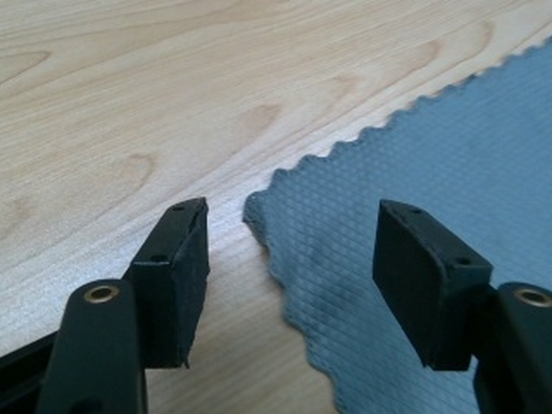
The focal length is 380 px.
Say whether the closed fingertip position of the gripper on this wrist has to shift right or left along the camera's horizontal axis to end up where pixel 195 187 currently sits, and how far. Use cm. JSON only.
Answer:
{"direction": "left", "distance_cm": 3.0}

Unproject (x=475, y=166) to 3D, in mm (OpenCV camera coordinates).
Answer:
(74, -15, 144)

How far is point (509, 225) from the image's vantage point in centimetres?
13.4

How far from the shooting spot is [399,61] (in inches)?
6.42

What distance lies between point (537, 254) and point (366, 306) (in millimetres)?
64

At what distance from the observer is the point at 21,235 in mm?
110

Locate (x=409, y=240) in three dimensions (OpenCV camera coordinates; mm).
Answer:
(28, 7, 81)

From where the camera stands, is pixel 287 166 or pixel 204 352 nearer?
pixel 204 352

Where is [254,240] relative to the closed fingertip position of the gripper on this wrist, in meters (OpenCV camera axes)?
(-0.010, 0.003, 0.006)

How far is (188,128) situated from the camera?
135 millimetres

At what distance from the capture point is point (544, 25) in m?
0.186

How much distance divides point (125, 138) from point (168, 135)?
1.5 centimetres

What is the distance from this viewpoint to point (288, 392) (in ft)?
0.335

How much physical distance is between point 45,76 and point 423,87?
0.150m

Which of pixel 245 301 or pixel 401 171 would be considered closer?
pixel 245 301

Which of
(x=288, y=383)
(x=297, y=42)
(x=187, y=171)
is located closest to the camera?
(x=288, y=383)

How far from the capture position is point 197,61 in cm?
14.9

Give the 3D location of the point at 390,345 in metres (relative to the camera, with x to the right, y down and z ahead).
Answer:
(0.033, 0.041, 0.111)

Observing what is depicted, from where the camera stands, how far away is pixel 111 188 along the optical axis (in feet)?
0.396

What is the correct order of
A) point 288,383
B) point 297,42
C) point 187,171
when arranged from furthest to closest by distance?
point 297,42, point 187,171, point 288,383

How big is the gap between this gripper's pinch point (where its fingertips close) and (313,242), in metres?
0.013

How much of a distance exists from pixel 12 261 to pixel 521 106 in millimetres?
196

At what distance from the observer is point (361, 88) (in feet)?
0.503

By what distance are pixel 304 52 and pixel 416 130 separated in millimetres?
56

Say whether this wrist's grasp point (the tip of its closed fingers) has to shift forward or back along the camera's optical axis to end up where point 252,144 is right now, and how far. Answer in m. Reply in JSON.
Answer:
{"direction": "forward", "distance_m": 0.021}

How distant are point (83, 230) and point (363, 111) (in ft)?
0.360
